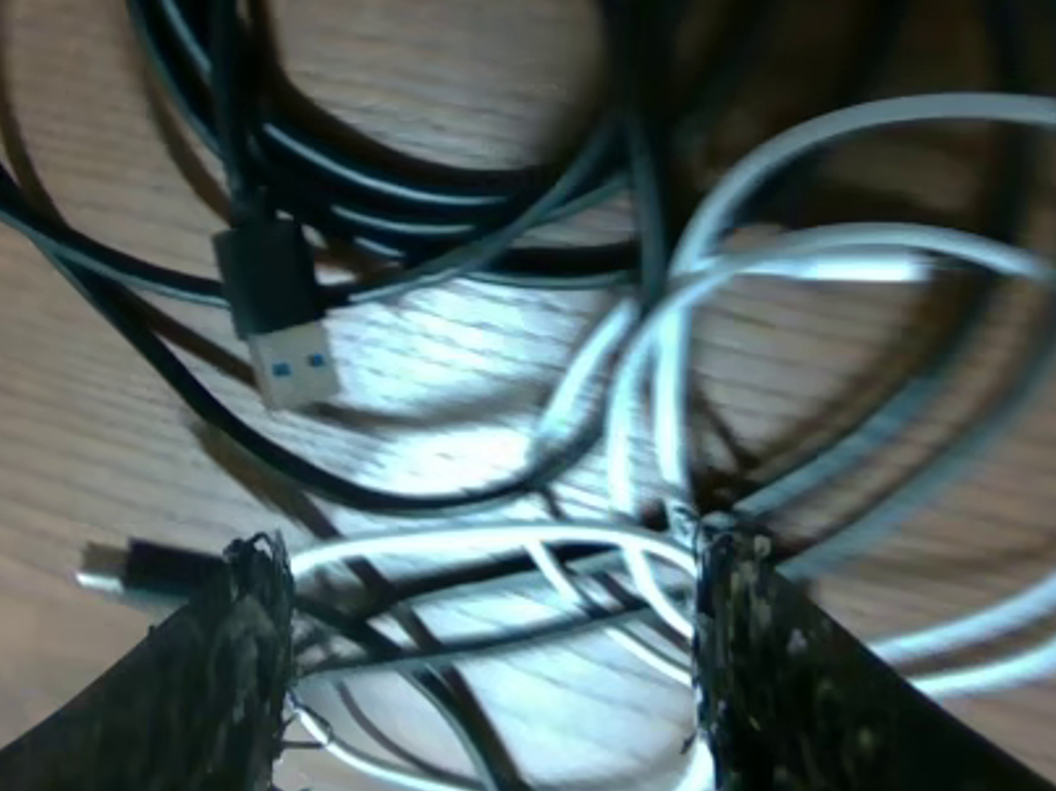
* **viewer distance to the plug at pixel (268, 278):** 0.13 m
